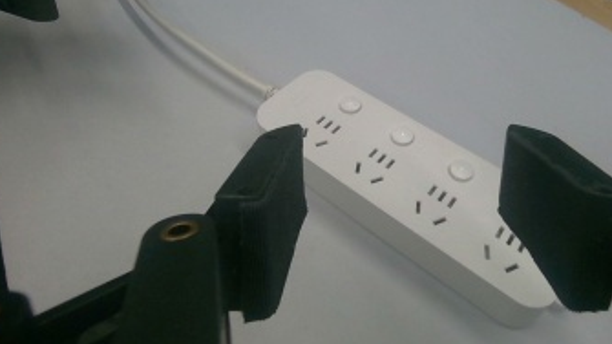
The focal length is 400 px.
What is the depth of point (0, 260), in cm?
21.6
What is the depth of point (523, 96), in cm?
32.6
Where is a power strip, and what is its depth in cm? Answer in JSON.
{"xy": [410, 183], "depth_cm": 22.8}
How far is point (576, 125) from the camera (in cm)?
30.8
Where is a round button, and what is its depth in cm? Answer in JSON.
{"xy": [461, 169], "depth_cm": 23.4}
